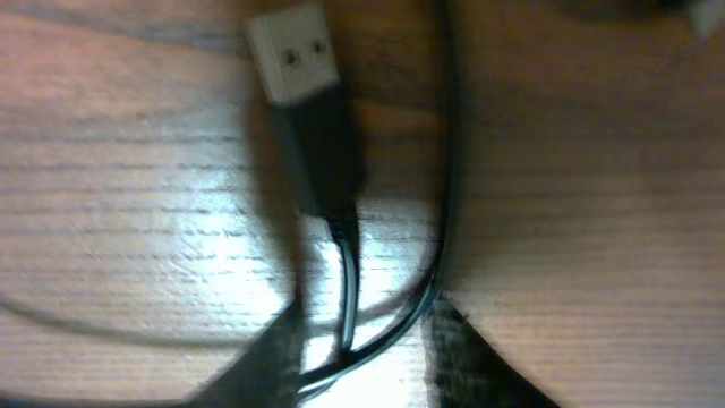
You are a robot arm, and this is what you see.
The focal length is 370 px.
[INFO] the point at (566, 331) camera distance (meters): 0.10
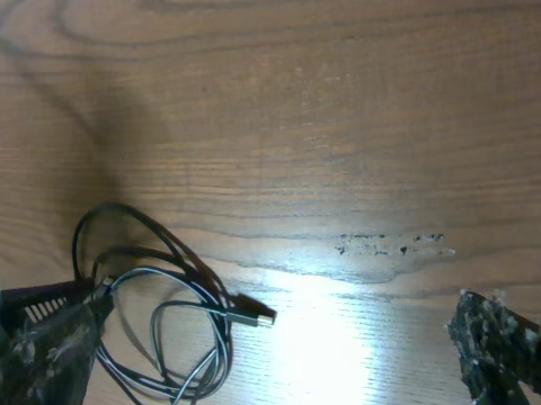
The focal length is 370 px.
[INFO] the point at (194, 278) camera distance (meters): 0.34
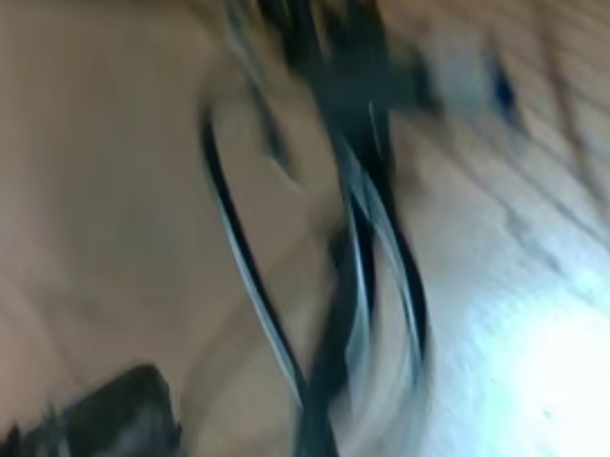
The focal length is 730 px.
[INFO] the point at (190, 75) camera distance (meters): 0.38
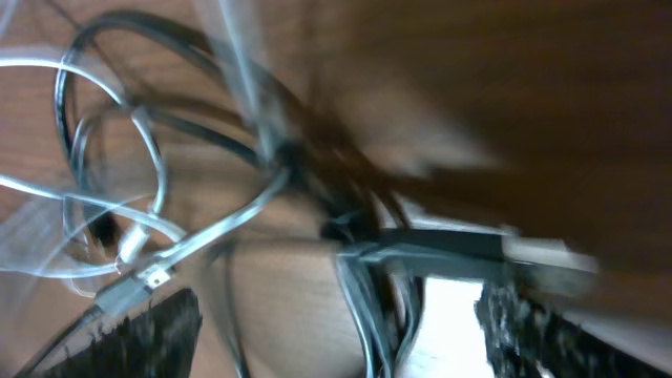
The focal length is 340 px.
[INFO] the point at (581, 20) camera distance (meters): 0.07
